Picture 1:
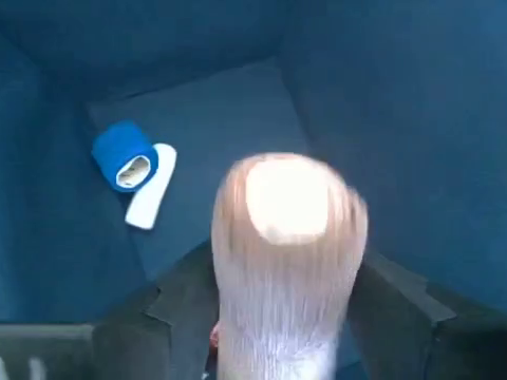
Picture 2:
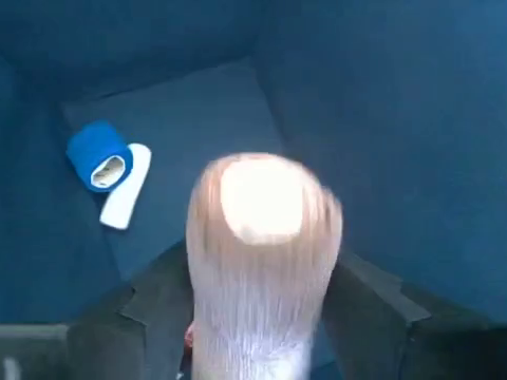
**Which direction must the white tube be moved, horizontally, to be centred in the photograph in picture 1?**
right

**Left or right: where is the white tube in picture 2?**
left

